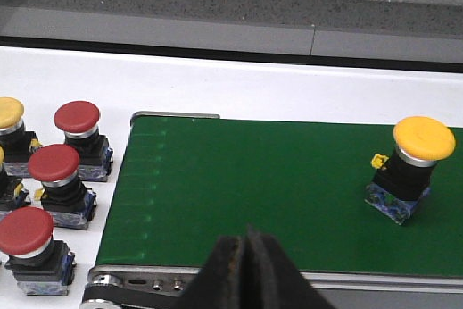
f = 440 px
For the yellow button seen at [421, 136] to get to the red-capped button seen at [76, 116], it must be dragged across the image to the left.
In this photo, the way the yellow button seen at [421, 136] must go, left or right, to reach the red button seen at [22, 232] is left.
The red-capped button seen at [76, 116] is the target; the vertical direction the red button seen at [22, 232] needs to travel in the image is up.
